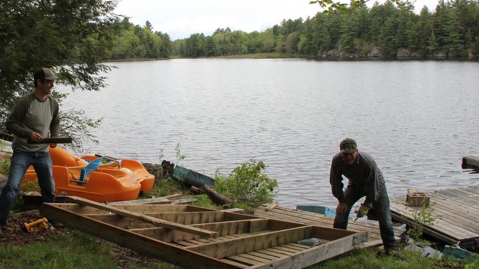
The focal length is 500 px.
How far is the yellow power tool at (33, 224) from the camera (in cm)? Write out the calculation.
Edges: (22, 229), (48, 222)
True span parallel to the image plane ≈ 35.6 cm
Span in the image = √((48 - 22)² + (229 - 222)²) = 27 px
Depth = focal length × true span / span in the image = 500 × 35.6 / 27 = 659.3 cm
